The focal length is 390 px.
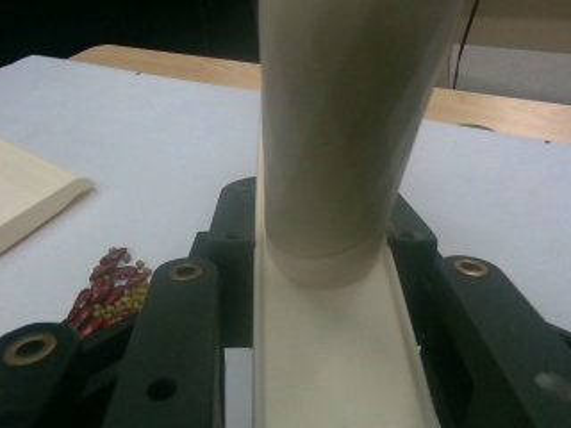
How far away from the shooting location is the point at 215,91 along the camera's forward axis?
1.238 feet

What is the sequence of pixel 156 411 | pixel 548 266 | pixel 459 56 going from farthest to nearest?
pixel 459 56 > pixel 548 266 > pixel 156 411

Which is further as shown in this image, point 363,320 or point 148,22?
point 148,22

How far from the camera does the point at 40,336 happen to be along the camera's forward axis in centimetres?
6.1

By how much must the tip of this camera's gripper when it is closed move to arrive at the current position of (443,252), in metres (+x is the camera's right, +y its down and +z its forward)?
(0.078, 0.012, 0.095)

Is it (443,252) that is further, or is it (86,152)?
(86,152)

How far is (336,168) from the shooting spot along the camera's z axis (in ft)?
0.22

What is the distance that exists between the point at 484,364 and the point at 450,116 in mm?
330

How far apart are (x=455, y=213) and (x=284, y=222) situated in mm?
181

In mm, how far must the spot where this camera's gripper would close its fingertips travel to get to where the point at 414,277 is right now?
34

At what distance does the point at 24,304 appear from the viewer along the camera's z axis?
0.667 ft

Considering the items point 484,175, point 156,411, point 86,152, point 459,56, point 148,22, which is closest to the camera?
point 156,411

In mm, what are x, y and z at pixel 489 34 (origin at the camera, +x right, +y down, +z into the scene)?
(629, -553, 1199)

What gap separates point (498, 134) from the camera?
0.29 meters

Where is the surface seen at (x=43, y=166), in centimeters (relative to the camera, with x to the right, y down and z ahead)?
(-19.2, -3.8, 30.1)

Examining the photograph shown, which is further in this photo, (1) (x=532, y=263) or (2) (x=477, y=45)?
(2) (x=477, y=45)

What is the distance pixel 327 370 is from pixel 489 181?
0.732 feet

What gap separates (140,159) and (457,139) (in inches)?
9.43

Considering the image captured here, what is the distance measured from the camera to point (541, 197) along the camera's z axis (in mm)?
234

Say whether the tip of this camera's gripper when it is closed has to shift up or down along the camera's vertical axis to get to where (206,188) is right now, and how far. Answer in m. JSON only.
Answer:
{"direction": "up", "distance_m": 0.026}

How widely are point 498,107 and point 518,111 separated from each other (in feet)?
0.05

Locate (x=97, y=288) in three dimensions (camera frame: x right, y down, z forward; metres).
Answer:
(-0.101, 0.040, 0.205)

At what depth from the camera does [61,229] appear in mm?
245

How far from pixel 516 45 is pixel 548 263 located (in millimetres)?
1264

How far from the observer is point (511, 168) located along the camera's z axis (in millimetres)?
256

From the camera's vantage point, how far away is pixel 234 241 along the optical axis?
0.280ft

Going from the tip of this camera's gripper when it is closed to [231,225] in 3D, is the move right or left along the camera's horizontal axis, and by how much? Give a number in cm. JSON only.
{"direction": "left", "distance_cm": 1.9}
